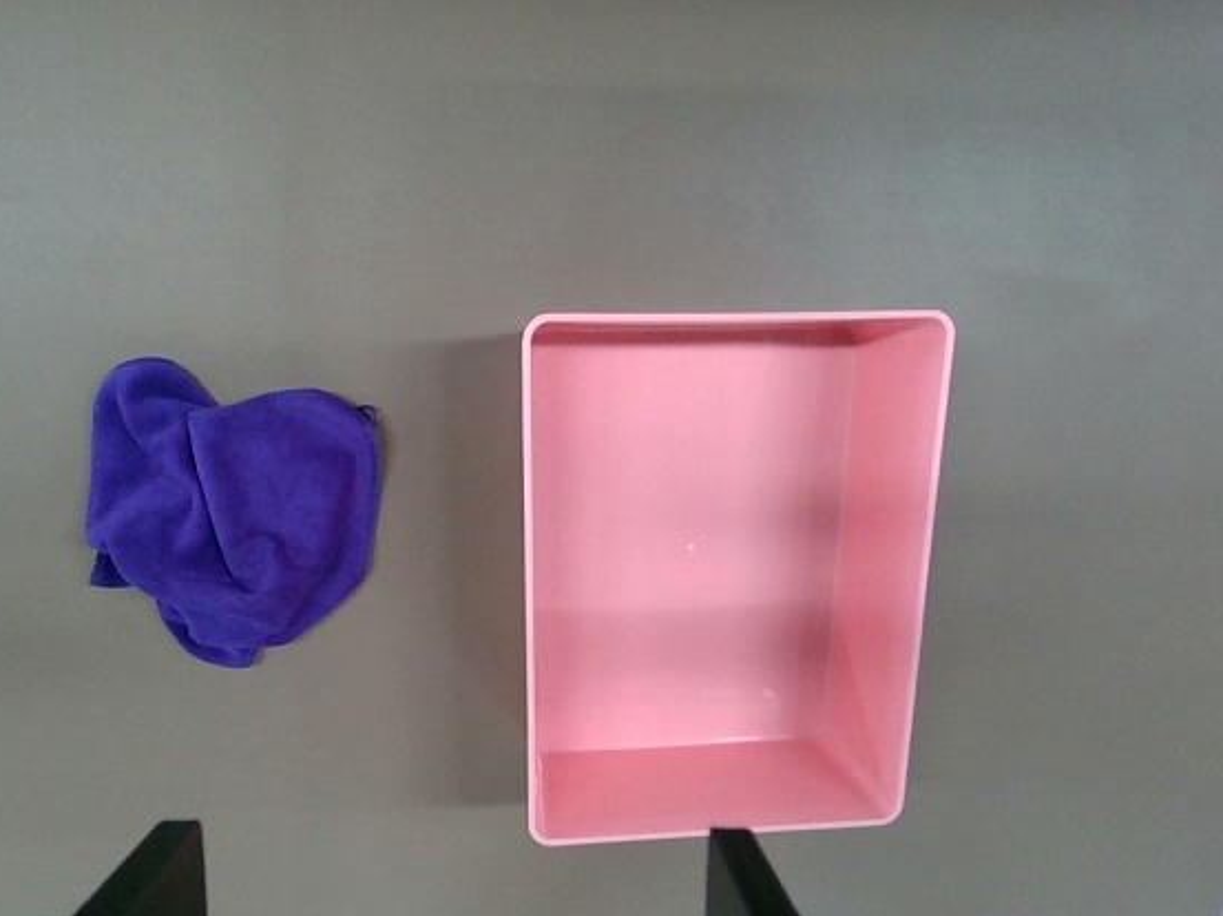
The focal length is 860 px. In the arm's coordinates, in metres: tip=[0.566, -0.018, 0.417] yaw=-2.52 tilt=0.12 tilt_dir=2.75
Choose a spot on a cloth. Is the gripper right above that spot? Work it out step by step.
Cloth: pixel (233, 512)
Spot straight below the gripper: (457, 486)
Error right in the image ≈ -0.142 m
Error up in the image ≈ -0.009 m
Image right, in the arm's axes = (cos(yaw), sin(yaw)) = (cos(-2.52), sin(-2.52)) = (-0.813, -0.582)
Image up, in the arm's axes = (-sin(yaw), cos(yaw)) = (0.582, -0.813)
Move = error right * image right + error up * image up = -0.142 * (-0.813, -0.582) + (-0.009) * (0.582, -0.813) = (0.110, 0.090) m
Goal = tip + move = (0.566, -0.018) + (0.110, 0.090) = (0.676, 0.072) m
Length of the move = sqrt(0.110^2 + 0.090^2) = 0.142 m
Lined up (within 0.02 m)? 0.142 >= 0.02, so no
